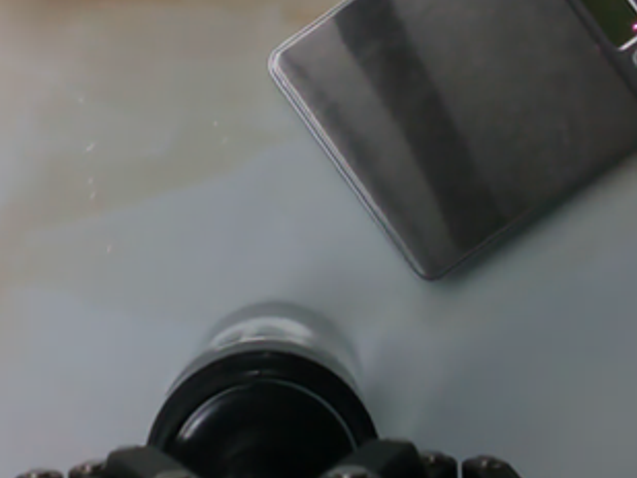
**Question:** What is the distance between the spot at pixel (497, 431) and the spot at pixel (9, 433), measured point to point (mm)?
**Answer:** 186 millimetres

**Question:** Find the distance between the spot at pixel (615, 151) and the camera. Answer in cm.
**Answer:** 34.3 centimetres

